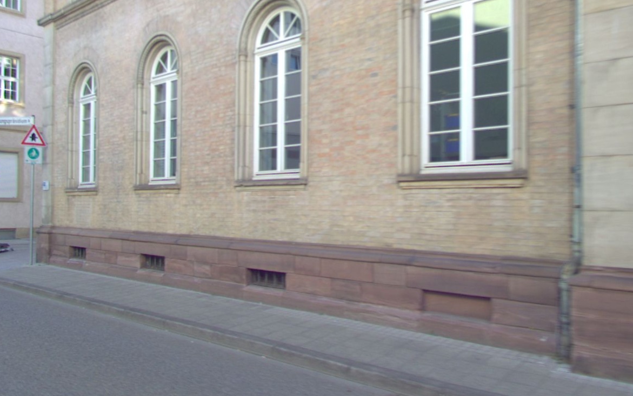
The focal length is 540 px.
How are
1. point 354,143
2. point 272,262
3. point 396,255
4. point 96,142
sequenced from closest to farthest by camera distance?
1. point 396,255
2. point 354,143
3. point 272,262
4. point 96,142

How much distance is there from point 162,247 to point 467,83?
6.12 meters

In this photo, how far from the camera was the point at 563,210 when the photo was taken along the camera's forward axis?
5.39 m

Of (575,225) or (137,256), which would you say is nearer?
(575,225)

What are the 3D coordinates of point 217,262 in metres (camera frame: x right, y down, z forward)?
(-1.63, 1.02, 8.76)

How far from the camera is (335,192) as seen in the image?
7.26 meters

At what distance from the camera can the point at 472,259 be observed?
5.95 meters

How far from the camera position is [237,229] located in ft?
28.1

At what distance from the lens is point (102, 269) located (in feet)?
36.4

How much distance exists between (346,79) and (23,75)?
22275 millimetres

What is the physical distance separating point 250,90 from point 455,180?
3880mm

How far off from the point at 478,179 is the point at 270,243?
3313 millimetres

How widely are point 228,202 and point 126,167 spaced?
127 inches

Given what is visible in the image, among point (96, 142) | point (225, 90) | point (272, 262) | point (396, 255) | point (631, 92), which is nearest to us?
point (631, 92)

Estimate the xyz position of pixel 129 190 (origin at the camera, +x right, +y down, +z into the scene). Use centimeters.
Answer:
(-374, -15, 1068)

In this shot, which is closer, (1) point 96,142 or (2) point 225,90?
(2) point 225,90

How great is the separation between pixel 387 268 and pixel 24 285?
23.6 ft

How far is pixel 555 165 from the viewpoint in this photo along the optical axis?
5.43m

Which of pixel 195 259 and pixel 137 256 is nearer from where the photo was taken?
pixel 195 259

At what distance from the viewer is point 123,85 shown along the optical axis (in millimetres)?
10918

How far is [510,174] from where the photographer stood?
5.74m

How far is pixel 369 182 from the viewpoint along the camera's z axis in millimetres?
6894

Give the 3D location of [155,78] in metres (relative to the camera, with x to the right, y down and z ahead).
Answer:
(-3.15, -2.27, 10.49)
